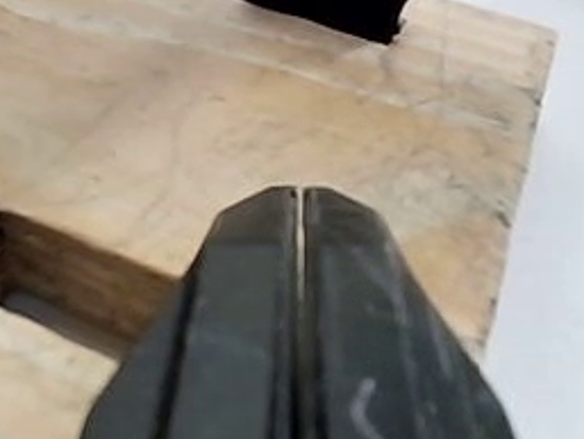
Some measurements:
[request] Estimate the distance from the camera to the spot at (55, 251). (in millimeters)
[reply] 99 mm from the camera.
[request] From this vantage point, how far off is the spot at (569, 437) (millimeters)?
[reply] About 118 mm.
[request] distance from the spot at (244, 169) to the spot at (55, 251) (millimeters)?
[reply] 32 mm
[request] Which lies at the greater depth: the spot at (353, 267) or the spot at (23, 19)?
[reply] The spot at (23, 19).
